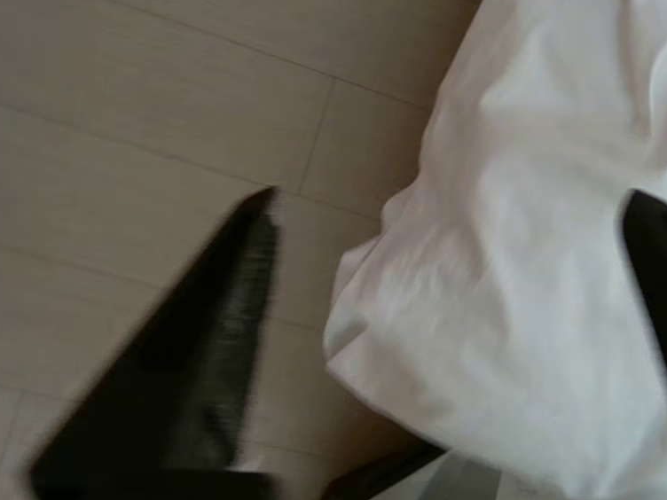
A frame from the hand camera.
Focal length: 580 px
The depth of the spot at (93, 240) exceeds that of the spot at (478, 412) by 0.505m.
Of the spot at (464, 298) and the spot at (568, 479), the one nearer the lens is the spot at (464, 298).
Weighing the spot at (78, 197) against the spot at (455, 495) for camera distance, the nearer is the spot at (455, 495).
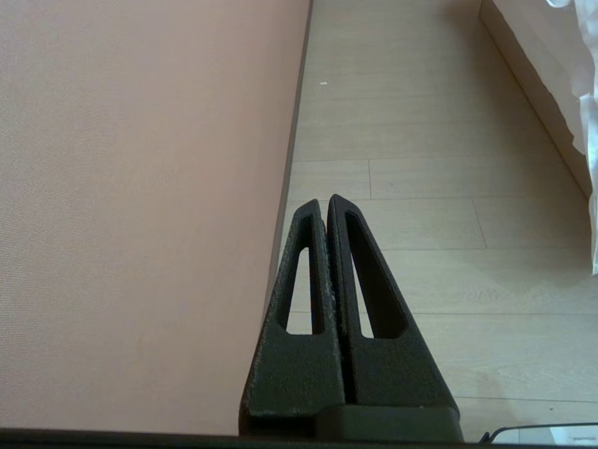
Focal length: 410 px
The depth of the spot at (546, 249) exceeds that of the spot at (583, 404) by 0.244m.
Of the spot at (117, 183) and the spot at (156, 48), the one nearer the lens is the spot at (117, 183).
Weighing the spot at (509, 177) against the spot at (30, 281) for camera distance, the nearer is the spot at (30, 281).
